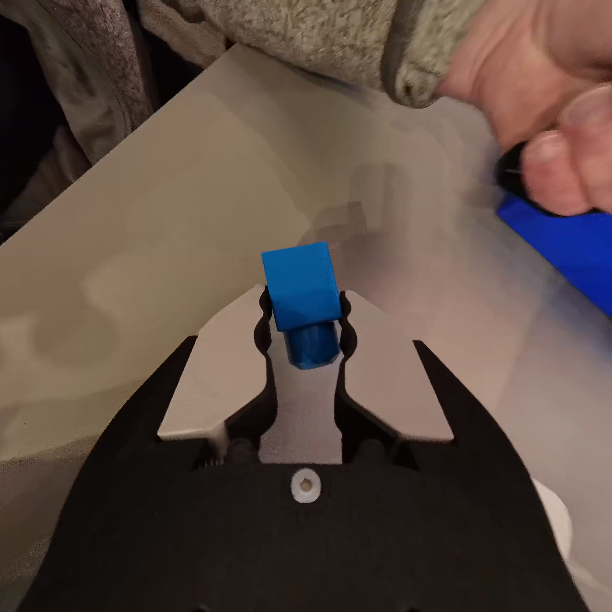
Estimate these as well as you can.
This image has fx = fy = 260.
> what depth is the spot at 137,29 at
26.6 cm, roughly.
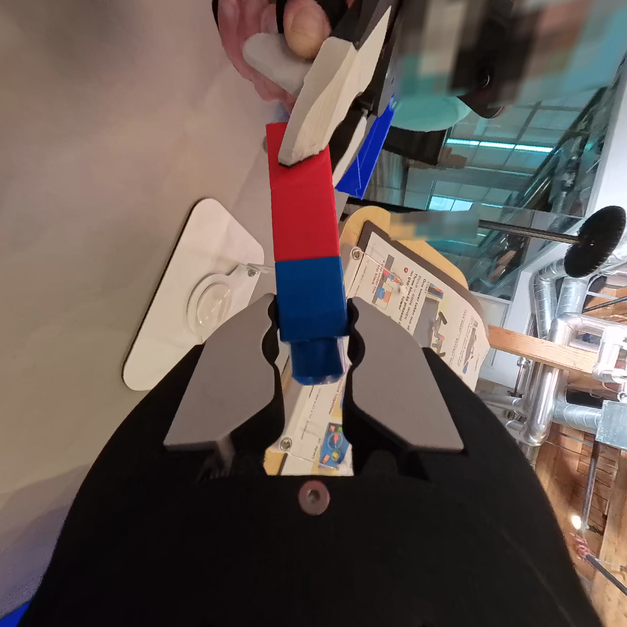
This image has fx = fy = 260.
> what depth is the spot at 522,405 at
279.5 cm, roughly.
